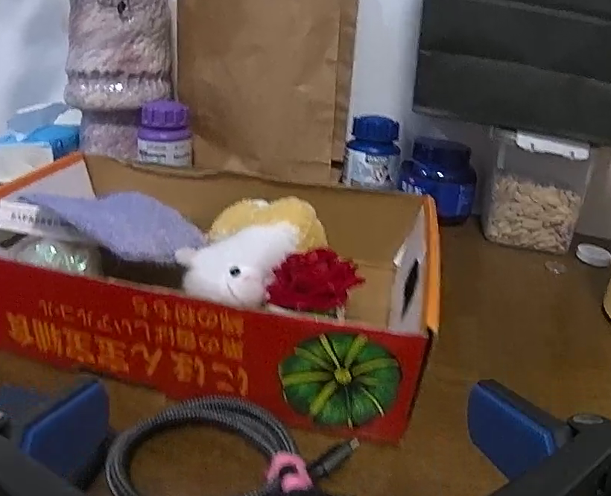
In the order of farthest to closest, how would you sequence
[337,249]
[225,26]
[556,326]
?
1. [225,26]
2. [337,249]
3. [556,326]

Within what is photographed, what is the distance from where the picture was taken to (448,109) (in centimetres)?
51.4

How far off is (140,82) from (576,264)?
0.520 metres

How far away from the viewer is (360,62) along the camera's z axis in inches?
24.93

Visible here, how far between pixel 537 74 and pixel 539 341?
261 millimetres

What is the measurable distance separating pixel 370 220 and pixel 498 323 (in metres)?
0.137

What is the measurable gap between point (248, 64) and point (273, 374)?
0.418 metres

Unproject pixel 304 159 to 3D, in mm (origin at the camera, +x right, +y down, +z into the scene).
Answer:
(-1, -98, 609)

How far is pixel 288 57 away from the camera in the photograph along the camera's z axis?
575mm

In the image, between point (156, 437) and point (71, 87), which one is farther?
point (71, 87)

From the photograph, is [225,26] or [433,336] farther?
[225,26]

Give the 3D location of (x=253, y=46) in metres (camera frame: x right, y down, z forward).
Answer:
(-0.056, -0.222, 0.580)

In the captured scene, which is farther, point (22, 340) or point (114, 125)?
point (114, 125)

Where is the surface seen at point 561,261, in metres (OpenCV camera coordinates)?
(0.267, 0.014, 0.535)

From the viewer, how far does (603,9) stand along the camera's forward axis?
0.442 metres

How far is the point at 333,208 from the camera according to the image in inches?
18.41

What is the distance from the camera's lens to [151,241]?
0.351m

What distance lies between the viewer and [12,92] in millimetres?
765

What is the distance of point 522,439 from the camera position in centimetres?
10.1

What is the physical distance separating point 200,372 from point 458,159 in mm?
414

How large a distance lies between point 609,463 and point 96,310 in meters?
0.257

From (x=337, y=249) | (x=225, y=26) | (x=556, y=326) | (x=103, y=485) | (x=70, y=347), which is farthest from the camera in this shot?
(x=225, y=26)

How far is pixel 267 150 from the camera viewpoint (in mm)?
610
